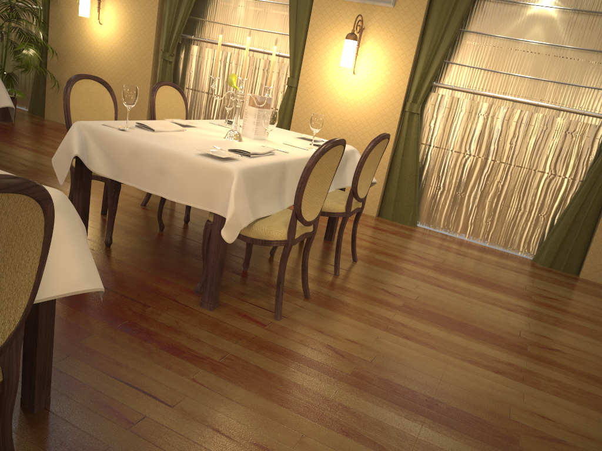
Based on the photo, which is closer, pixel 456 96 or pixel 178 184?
pixel 178 184

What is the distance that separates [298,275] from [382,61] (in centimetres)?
250

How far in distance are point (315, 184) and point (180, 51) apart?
4.03 m

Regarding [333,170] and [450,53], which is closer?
[333,170]

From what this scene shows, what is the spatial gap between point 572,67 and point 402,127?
1.48 meters

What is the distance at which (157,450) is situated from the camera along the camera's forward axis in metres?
1.67

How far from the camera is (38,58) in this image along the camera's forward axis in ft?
21.8

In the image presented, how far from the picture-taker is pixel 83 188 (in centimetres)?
285

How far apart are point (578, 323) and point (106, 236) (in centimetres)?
307

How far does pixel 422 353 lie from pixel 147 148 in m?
1.72

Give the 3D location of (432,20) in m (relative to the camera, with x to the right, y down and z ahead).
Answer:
(1.16, -1.81, 4.59)

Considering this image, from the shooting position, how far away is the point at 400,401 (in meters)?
2.19

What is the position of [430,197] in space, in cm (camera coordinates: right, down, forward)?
(125, -28, 504)

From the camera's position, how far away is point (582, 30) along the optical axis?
431cm

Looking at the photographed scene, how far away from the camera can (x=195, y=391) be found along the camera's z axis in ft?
6.55

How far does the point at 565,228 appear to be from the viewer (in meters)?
4.44

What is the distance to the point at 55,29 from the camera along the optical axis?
6.40 meters

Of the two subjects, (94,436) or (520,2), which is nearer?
(94,436)

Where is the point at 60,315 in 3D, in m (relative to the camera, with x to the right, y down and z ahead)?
(-1.08, 0.40, 2.33)

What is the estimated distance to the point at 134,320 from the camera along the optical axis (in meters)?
2.41

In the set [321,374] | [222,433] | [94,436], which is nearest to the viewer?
[94,436]

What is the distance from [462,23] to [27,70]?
4895 millimetres

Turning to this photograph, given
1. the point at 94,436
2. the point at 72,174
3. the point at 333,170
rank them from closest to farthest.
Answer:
the point at 94,436 < the point at 333,170 < the point at 72,174
